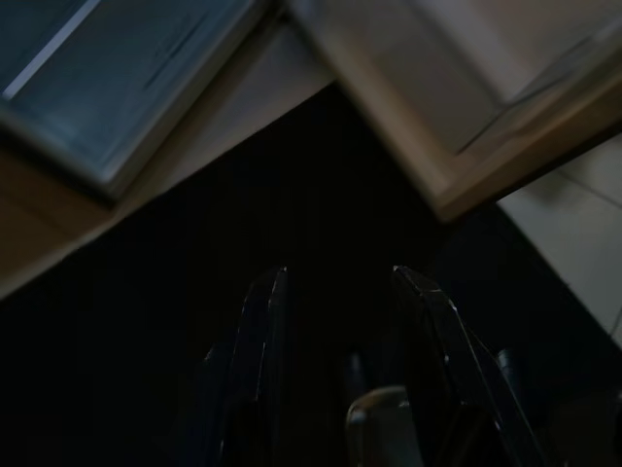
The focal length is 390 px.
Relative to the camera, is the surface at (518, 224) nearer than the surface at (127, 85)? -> no
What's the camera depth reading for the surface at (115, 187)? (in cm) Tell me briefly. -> Close to 60.8 cm.
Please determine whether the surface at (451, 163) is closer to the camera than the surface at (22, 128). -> no
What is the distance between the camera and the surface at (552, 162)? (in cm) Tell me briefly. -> Somewhere near 39.5 cm.
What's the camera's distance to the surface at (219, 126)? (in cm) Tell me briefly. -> Approximately 68.9 cm.
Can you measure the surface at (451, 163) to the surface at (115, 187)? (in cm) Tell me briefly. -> It's about 52.4 cm.
